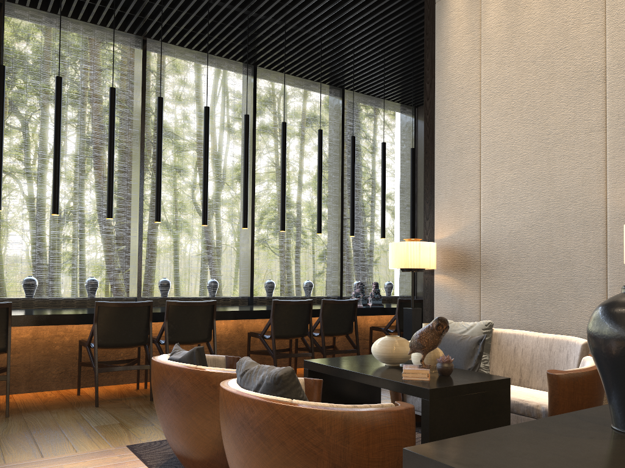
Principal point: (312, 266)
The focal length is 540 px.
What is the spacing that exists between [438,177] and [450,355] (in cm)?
166

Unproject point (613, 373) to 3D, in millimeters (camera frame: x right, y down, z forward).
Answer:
(956, 341, 1715)

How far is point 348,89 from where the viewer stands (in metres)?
8.18

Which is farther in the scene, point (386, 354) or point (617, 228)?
point (617, 228)

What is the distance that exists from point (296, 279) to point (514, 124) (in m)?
19.3

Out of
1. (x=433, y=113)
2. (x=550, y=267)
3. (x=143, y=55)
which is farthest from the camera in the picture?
(x=143, y=55)

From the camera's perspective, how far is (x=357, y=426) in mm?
1769

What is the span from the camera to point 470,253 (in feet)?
13.8

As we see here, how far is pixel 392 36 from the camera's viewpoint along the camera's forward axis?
21.1 ft

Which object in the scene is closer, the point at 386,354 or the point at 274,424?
the point at 274,424

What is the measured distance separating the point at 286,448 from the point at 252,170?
5899 mm

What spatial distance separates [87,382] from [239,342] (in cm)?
156

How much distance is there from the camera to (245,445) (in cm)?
186

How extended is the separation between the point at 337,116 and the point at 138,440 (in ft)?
20.1

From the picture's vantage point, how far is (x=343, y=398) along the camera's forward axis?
338 cm

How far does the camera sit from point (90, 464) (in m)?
2.91

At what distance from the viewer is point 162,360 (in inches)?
105

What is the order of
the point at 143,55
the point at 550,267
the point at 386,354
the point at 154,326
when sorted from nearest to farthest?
1. the point at 386,354
2. the point at 550,267
3. the point at 154,326
4. the point at 143,55

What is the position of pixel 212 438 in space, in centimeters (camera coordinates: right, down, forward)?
(-46, 80, 249)

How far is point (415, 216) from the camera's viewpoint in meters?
8.97

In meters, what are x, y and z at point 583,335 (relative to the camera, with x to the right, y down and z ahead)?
(1.72, 0.44, 3.43)

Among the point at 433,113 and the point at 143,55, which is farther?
the point at 143,55

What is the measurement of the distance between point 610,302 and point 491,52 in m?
2.94
